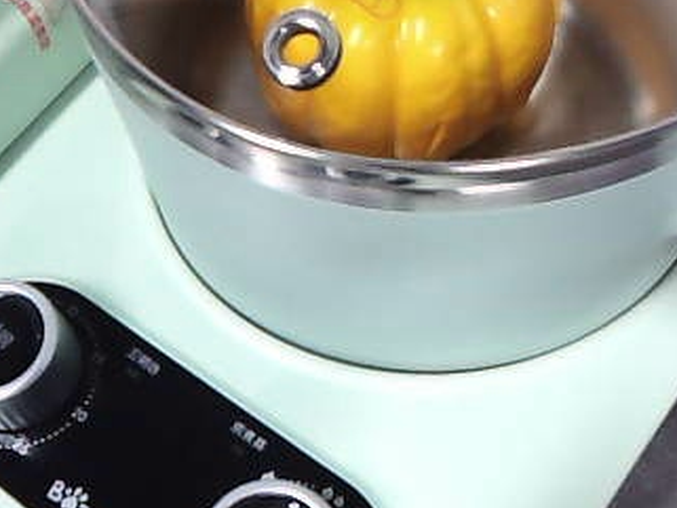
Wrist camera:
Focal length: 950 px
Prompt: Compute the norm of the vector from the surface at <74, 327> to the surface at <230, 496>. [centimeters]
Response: 6.7 centimeters

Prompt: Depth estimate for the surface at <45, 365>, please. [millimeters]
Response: 218 millimeters

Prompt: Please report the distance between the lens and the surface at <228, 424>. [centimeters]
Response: 23.0 centimeters

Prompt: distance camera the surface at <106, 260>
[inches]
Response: 10.0 inches

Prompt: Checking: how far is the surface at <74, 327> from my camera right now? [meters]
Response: 0.240 meters

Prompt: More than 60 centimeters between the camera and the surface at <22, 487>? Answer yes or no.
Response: No

